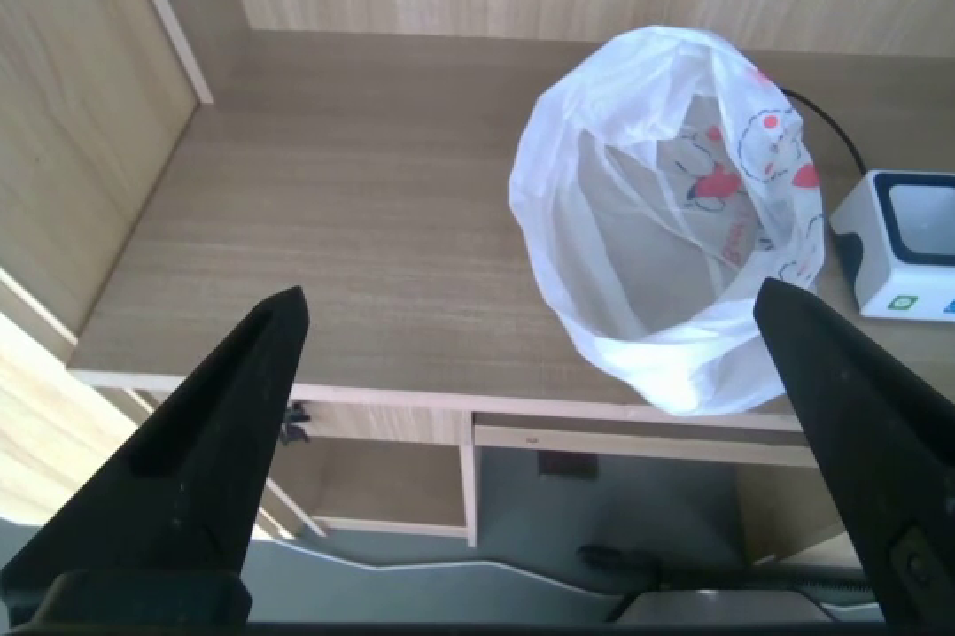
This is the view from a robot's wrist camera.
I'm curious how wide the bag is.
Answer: About 24.0 cm
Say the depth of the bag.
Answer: About 54.0 cm
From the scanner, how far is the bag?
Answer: About 19.7 cm
